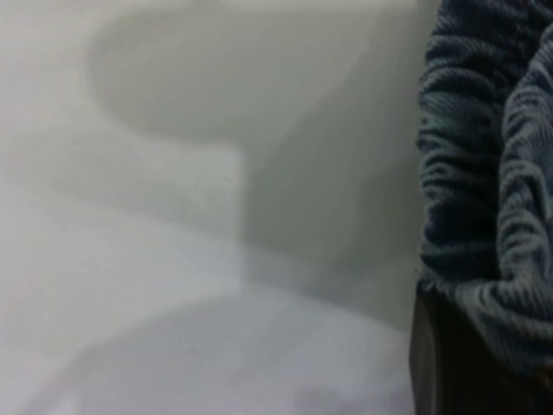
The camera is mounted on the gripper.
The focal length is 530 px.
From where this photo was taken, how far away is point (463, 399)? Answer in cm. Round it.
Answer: 8 cm
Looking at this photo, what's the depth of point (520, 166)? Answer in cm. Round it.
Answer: 10 cm
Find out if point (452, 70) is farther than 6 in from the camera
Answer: nope
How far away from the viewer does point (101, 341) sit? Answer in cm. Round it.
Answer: 13 cm
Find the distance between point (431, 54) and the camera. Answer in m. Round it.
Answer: 0.11 m
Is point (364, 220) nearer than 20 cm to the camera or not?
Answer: yep
